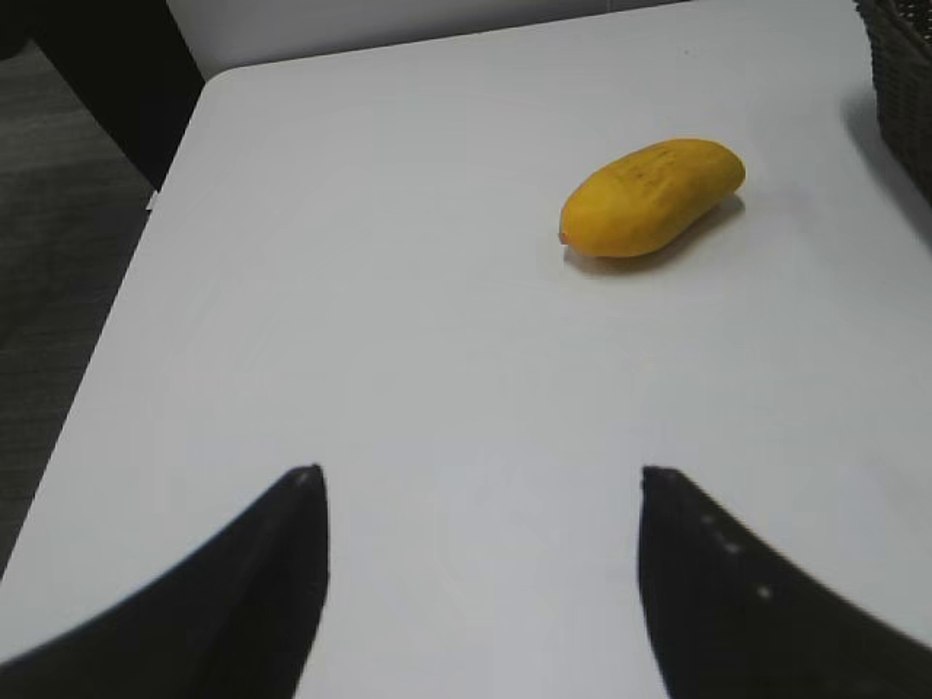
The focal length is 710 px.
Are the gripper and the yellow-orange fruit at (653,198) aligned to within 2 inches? No
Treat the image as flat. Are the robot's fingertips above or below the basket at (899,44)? Below
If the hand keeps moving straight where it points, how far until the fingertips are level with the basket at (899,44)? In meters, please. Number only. 0.326
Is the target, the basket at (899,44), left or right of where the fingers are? right
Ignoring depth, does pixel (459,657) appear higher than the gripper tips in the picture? No
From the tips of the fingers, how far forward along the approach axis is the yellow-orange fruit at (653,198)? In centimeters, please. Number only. 31.4
